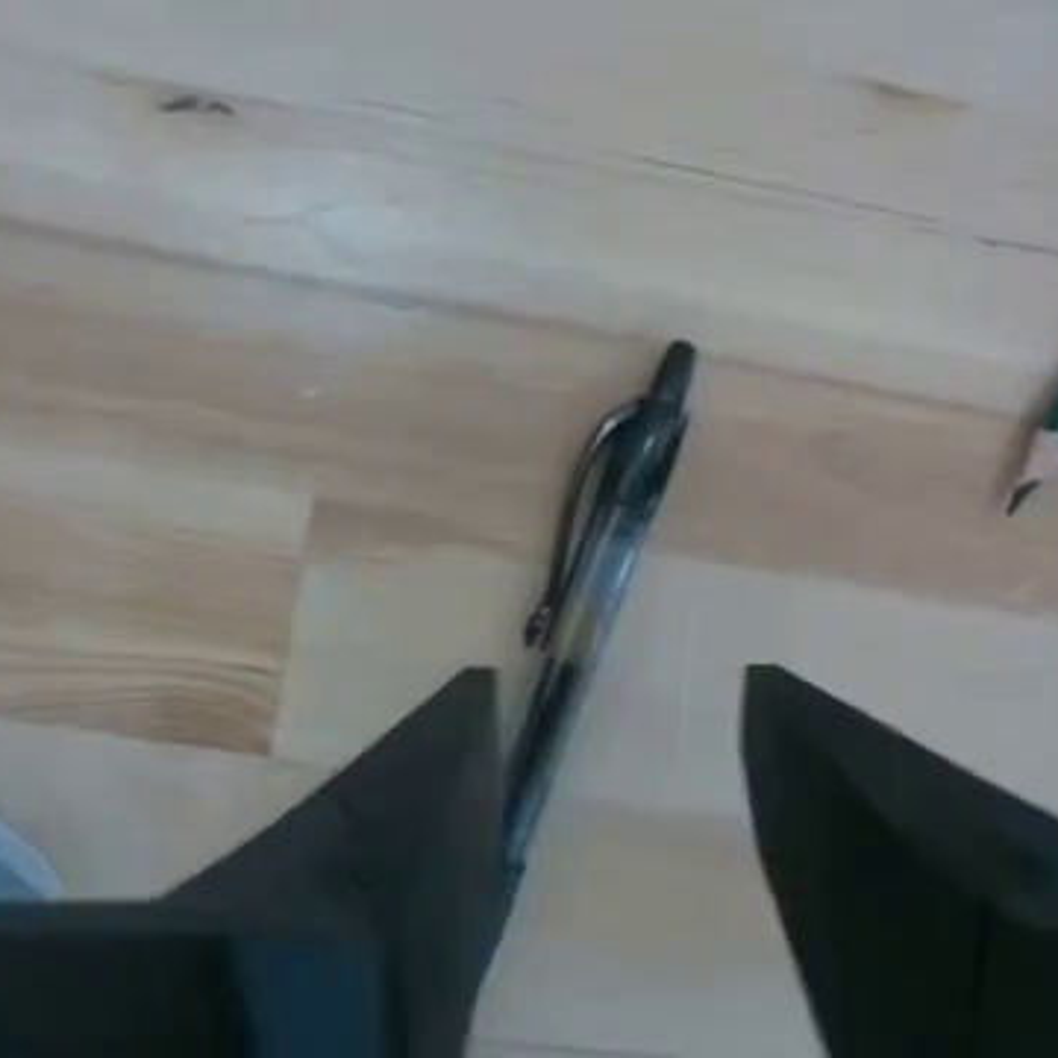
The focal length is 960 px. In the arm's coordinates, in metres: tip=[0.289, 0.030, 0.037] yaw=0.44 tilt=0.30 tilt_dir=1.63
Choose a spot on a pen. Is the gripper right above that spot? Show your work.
Pen: at (598, 545)
Going straight down, the gripper lands at: (554, 617)
Offset right in the image ≈ 0.008 m
Offset up in the image ≈ 0.013 m
Image right, in the arm's axes = (cos(yaw), sin(yaw)) = (cos(0.44), sin(0.44)) = (0.905, 0.426)
Image up, in the arm's axes = (-sin(yaw), cos(yaw)) = (-0.426, 0.905)
Move = offset right * image right + offset up * image up = 0.008 * (0.905, 0.426) + 0.013 * (-0.426, 0.905) = (0.002, 0.015) m
New position = tip + move = (0.289, 0.030) + (0.002, 0.015) = (0.291, 0.045) m
Distance to move = sqrt(0.002^2 + 0.015^2) = 0.015 m
Lined up (within 0.02 m)? 0.015 < 0.02, so yes
